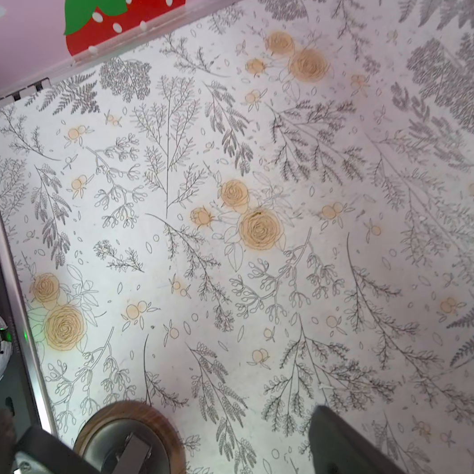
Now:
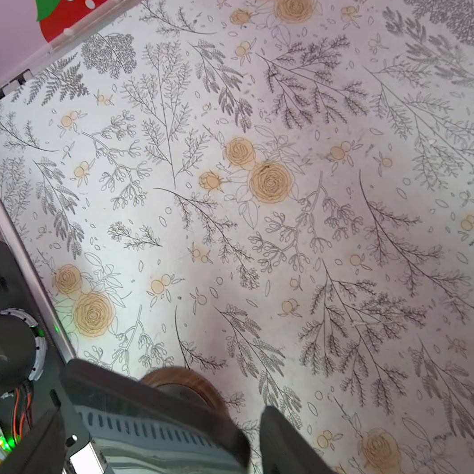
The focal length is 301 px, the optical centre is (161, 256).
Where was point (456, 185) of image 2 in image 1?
[440, 265]
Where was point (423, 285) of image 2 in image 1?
[396, 360]
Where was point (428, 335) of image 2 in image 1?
[394, 411]
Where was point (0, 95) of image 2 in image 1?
[15, 98]
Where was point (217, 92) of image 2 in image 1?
[222, 133]
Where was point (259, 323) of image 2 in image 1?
[227, 368]
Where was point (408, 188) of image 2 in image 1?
[393, 259]
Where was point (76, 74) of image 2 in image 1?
[91, 91]
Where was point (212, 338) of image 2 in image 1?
[178, 374]
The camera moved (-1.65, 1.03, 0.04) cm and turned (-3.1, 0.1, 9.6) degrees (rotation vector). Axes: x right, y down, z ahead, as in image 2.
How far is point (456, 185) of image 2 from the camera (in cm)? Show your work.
Match in image 1: (440, 265)
Lens distortion: small, but non-square pixels can throw off triangulation
Depth by eye ≈ 26.1 cm
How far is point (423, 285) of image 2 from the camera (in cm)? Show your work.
Match in image 1: (396, 360)
Lens distortion: small, but non-square pixels can throw off triangulation
Depth by eye ≈ 25.1 cm
